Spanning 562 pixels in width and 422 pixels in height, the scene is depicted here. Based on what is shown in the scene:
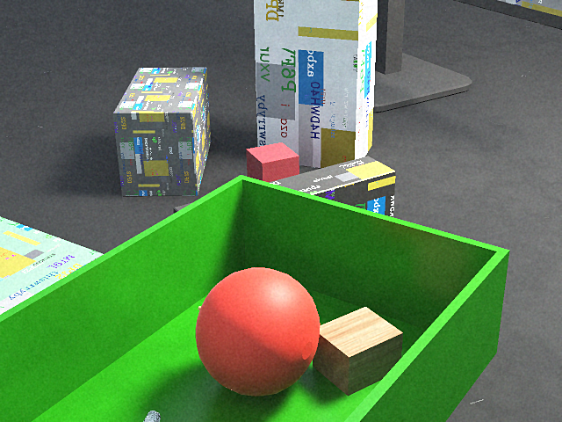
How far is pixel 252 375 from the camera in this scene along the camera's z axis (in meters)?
0.454

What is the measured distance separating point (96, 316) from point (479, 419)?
231mm

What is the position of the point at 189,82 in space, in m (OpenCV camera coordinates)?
(-0.085, -0.120, 0.774)

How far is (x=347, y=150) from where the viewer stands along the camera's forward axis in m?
0.770

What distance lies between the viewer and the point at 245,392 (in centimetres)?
46.8

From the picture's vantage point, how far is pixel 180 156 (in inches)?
28.37

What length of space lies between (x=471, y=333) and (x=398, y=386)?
0.095 m

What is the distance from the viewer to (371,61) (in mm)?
782

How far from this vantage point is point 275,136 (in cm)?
78.9

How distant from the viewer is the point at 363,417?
14.40 inches

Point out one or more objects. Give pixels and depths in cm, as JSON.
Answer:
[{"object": "block", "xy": [357, 350], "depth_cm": 48.2}]

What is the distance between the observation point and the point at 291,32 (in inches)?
29.07

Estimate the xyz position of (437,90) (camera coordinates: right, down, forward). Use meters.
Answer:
(0.180, -0.139, 0.956)

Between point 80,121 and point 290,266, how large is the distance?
41.0 cm

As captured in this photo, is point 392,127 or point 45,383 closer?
point 45,383

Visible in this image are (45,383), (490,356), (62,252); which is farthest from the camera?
(62,252)

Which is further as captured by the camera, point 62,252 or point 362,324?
point 62,252

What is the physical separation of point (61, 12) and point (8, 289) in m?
0.894
